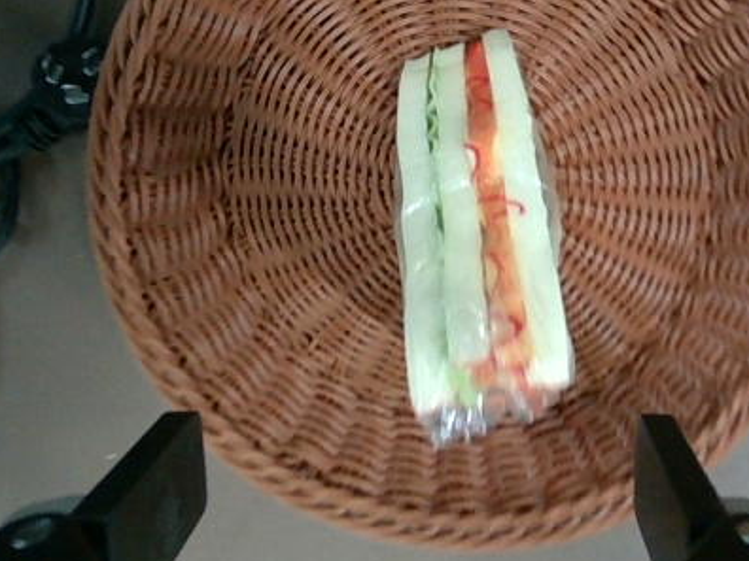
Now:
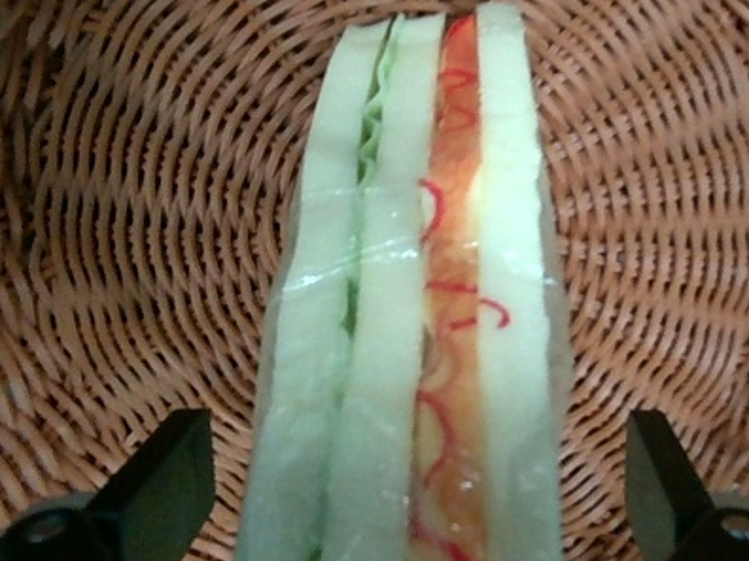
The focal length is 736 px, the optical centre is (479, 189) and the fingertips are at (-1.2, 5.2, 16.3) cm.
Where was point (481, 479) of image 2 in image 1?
[518, 283]
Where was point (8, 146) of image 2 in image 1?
[211, 171]
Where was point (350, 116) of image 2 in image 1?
[418, 116]
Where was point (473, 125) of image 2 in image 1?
[491, 108]
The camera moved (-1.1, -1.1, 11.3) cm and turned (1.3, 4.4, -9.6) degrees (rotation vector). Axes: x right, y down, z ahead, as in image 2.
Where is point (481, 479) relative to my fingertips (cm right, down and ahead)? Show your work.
Match in image 1: (518, 283)
Lens distortion: small
With the camera's turn undone = (518, 283) rotated by (-1.3, -4.4, 9.6) degrees = (444, 300)
Shift in y = 300 - 479 = -179 px
Pixels from centre = 300 - 189 = 111 px
Depth = (focal length × move down - pixels from centre × move ahead) / shift = (736 × (-1.1) - 111 × 11.3) / (-179) = (-809.6 - 1254.3) / (-179) = -2063.9 / (-179) = 11.5 cm
Right of the camera = (x - centre x) × depth / focal length = (481 - 479) × 11.5 / 736 = 0.0 cm
Down from the camera = (y - centre y) × depth / focal length = (479 - 189) × 11.5 / 736 = 4.5 cm
From the fingertips = (right, down, depth) - fingertips = (0.0, 4.5, 11.5) - (-1.2, 5.2, 16.3) = (1.2, -0.7, -4.8) cm
Between the fingers? maybe
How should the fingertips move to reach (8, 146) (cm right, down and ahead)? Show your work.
Match in image 1: (211, 171)
Lens distortion: small
With the camera's turn undone = (211, 171) rotated by (-1.3, -4.4, 9.6) degrees = (151, 137)
Shift in x = 151 - 8 = 143 px
Pixels from centre = 151 - 479 = -328 px
Depth = (focal length × move right - pixels from centre × move ahead) / shift = (736 × (-1.1) - (-328) × 11.3) / 143 = (-809.6 - (-3706.4)) / 143 = 2896.8 / 143 = 20.3 cm
Right of the camera = (x - centre x) × depth / focal length = (8 - 479) × 20.3 / 736 = -13.0 cm
Down from the camera = (y - centre y) × depth / focal length = (146 - 189) × 20.3 / 736 = -1.2 cm
From the fingertips = (right, down, depth) - fingertips = (-13.0, -1.2, 20.3) - (-1.2, 5.2, 16.3) = (-11.8, -6.4, 4.0) cm
Between the fingers? no
